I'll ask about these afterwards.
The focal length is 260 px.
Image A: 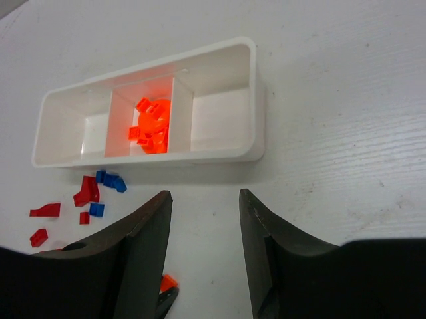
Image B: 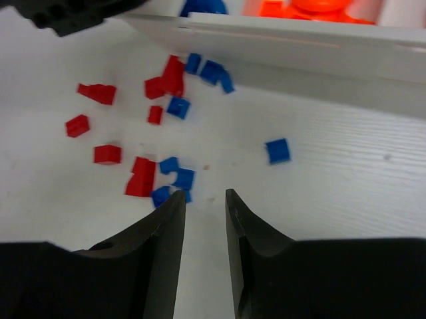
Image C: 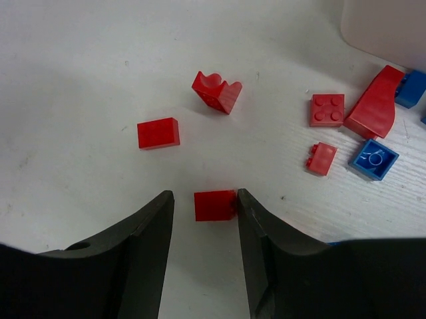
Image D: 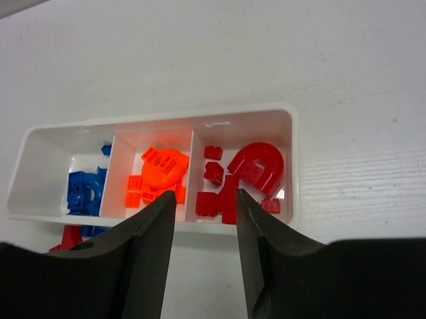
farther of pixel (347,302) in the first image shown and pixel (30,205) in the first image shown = pixel (30,205) in the first image shown
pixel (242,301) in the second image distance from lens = 71 mm
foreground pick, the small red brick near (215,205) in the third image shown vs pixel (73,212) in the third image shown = the small red brick near (215,205) in the third image shown
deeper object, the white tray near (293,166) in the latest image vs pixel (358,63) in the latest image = pixel (358,63) in the latest image
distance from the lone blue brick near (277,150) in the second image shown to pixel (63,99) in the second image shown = 248 mm
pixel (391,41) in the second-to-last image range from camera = 121 mm
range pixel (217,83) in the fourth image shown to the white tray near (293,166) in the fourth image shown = 156 mm
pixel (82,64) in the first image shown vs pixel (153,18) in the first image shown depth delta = 55 mm
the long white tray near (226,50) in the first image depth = 217 mm
